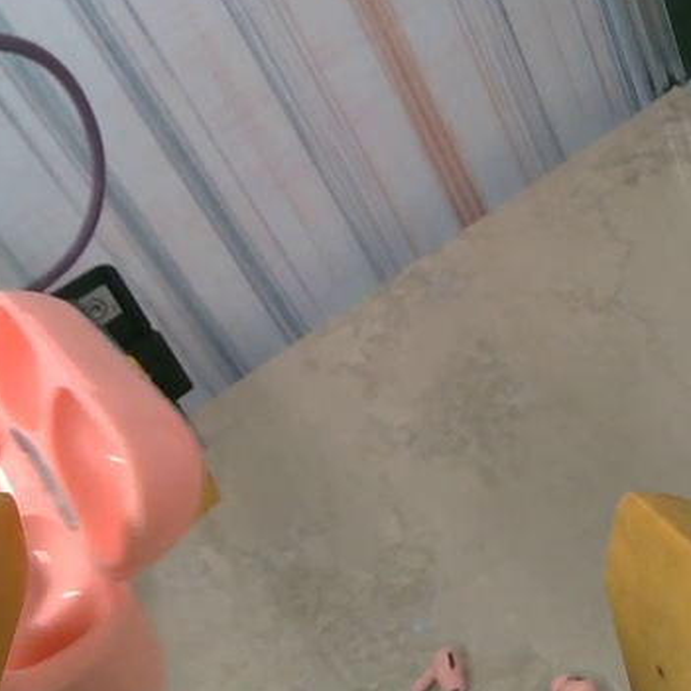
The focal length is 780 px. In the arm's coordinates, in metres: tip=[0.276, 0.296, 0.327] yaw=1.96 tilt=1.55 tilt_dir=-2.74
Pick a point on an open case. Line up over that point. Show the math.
Open case: at (50, 465)
Where the gripper would land: below the image
Gap right in the image ≈ -0.038 m
Gap up in the image ≈ 0.016 m
Image right, in the arm's axes = (cos(yaw), sin(yaw)) = (cos(1.96), sin(1.96)) = (-0.379, 0.925)
Image up, in the arm's axes = (-sin(yaw), cos(yaw)) = (-0.925, -0.379)
Move = gap right × image right + gap up × image up = -0.038 × (-0.379, 0.925) + 0.016 × (-0.925, -0.379) = (0.000, -0.041) m
Goal = tip + move = (0.276, 0.296) + (0.000, -0.041) = (0.276, 0.255) m
Length of the move = √(0.000² + (-0.041)²) = 0.041 m
Lined up to begin with (within 0.02 m)? 0.041 ≥ 0.02, so no
